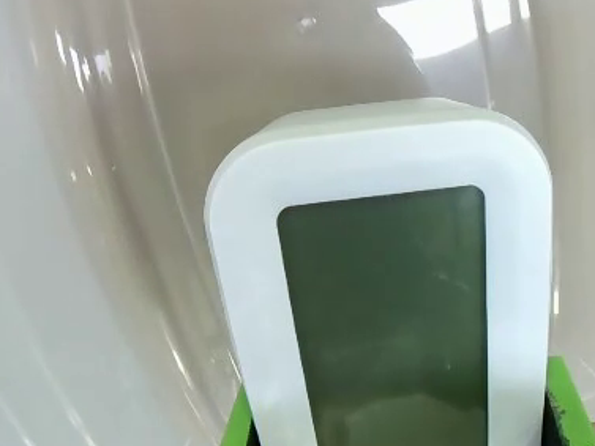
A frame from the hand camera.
Question: Pick the farther one: the unwrapped clock at [381, 322] or pixel [37, 87].
Answer: pixel [37, 87]

Question: farther from camera: pixel [417, 375] than pixel [139, 118]? Answer yes or no.
Answer: no

Question: Depth reading at pixel [155, 130]? Use mm.
Answer: 199

Question: Measure how far the unwrapped clock at [381, 322] and pixel [139, 118] are from each other. Use mm.
Answer: 127

Question: What distance separates pixel [283, 24] from the camera? Use mm.
Answer: 185

Question: Looking at this photo, what's the depth of pixel [589, 347]? Use mm.
Answer: 238

Question: I'd like the distance from the camera to pixel [98, 70]. Use mm.
Answer: 186

